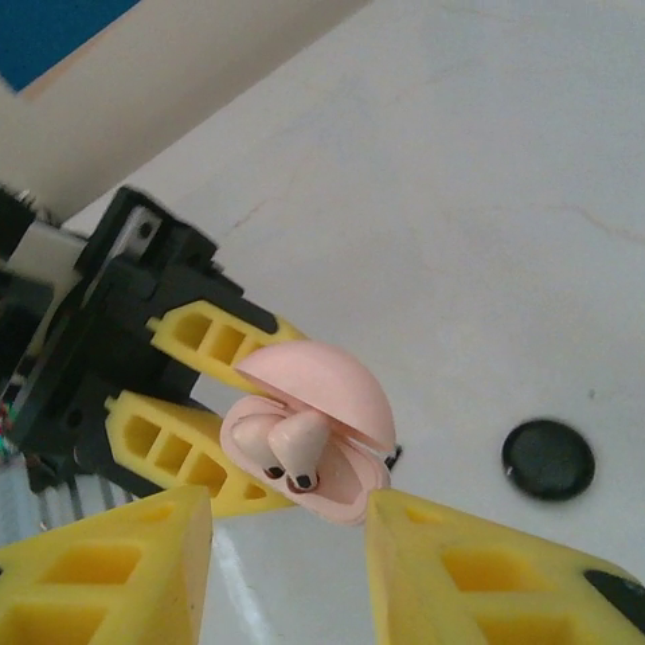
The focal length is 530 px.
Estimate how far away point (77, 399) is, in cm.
16.5
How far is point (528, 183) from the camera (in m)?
0.423
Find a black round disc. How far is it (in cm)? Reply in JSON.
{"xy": [547, 460], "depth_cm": 30.3}
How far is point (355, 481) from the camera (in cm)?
13.3
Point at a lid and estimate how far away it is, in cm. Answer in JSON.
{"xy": [315, 375], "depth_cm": 12.7}
